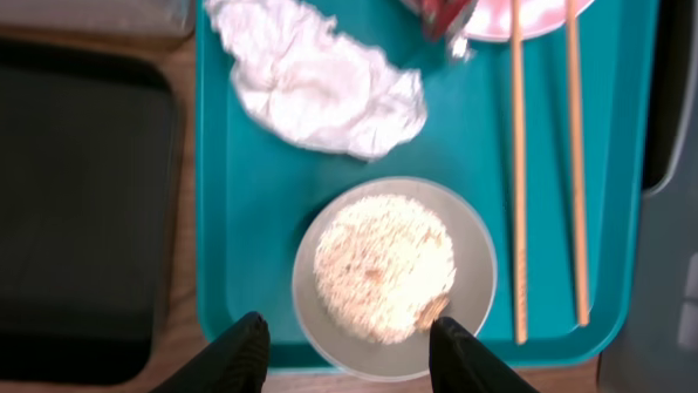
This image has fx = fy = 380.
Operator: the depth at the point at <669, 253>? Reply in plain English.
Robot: Maybe 246 millimetres.
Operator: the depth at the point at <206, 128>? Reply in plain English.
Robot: Maybe 236 millimetres.
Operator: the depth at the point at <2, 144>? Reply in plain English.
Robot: Maybe 235 millimetres.
